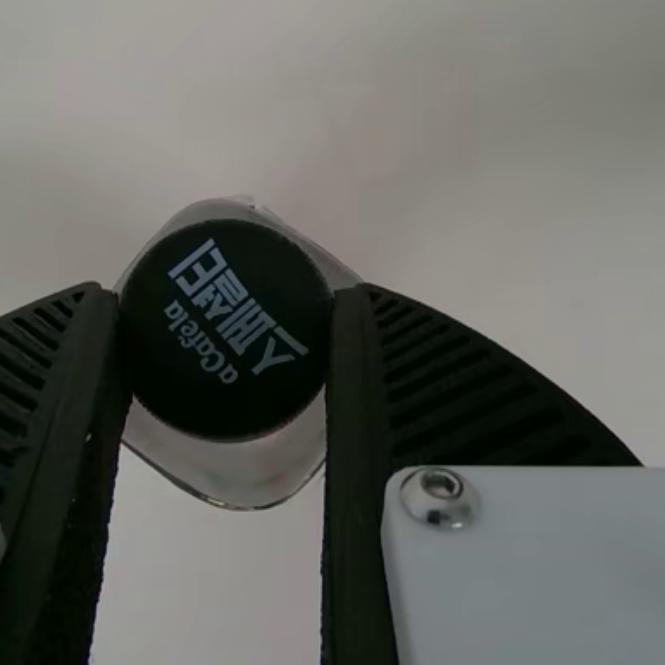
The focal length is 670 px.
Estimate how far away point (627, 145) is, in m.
0.32
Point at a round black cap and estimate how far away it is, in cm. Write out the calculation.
Location: (226, 302)
Edge pixels: (225, 219), (225, 440)
Size in pixels = 440 − 219 = 221 px
Actual size ≈ 4.0 cm
Distance = focal length × actual size ÷ size in pixels = 670 × 4.0 ÷ 221 = 12.1 cm
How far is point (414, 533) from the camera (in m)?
0.07
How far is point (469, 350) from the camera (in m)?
0.10
